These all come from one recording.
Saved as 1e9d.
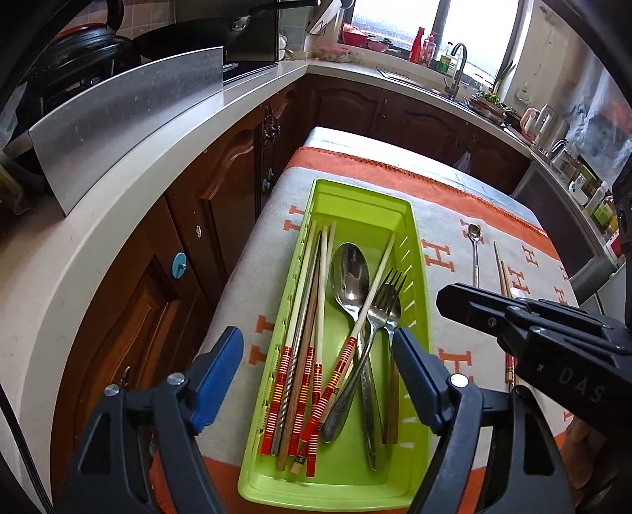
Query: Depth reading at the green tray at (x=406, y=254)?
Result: 24.4 cm
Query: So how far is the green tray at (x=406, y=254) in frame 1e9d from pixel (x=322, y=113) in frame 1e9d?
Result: 85.2 cm
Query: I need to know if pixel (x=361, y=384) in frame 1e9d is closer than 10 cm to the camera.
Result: No
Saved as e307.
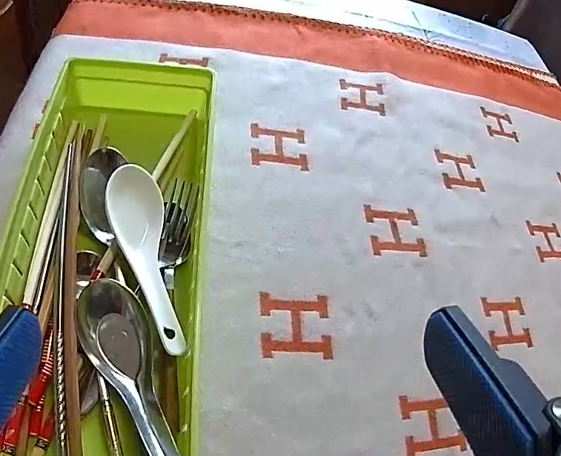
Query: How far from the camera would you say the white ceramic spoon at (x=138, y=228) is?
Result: 27.5 cm
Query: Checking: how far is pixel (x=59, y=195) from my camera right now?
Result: 28.1 cm
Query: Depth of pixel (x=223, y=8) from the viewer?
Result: 45.2 cm
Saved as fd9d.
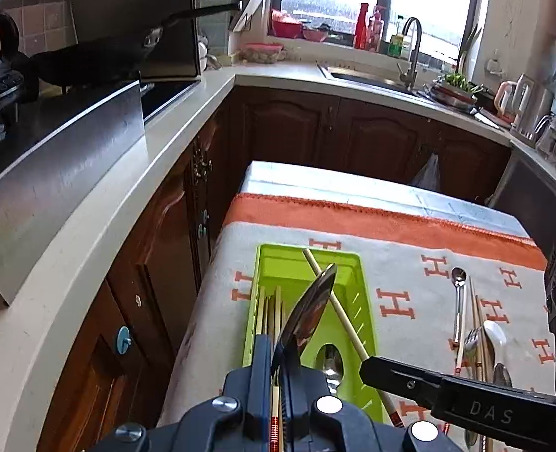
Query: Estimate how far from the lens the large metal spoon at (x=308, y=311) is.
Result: 12.3 cm
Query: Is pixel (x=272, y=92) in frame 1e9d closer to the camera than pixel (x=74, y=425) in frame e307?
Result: No
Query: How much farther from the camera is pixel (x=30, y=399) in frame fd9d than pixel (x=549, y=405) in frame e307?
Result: 5.6 cm
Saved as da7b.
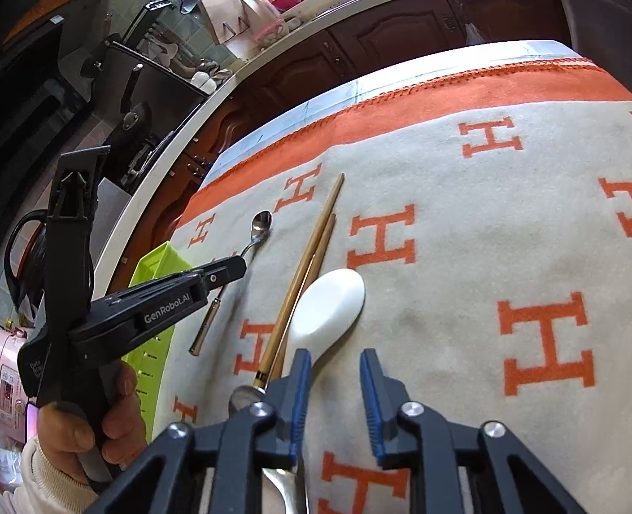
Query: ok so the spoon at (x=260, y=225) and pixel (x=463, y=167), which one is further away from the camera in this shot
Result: The spoon at (x=260, y=225)
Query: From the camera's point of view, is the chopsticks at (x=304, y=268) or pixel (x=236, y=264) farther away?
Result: Pixel (x=236, y=264)
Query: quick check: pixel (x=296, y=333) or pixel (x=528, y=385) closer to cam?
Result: Pixel (x=528, y=385)
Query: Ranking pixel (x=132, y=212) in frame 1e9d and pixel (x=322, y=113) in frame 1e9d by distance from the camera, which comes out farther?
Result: Pixel (x=322, y=113) in frame 1e9d
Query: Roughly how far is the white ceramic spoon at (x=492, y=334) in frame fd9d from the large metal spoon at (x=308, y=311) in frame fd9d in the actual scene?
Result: 33.4 cm
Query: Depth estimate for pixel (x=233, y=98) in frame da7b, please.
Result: 77.4 cm
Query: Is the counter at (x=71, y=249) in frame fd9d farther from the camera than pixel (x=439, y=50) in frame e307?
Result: No
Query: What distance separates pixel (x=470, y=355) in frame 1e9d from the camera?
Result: 20.8 cm
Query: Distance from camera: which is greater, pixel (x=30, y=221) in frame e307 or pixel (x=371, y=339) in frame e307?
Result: Pixel (x=371, y=339) in frame e307
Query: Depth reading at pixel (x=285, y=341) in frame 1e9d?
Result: 18.9 cm
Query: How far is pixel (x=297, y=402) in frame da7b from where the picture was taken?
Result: 8.1 cm
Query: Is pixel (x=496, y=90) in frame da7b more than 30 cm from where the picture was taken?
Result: No
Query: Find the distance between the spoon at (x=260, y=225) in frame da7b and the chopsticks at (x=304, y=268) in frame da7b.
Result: 8.4 cm
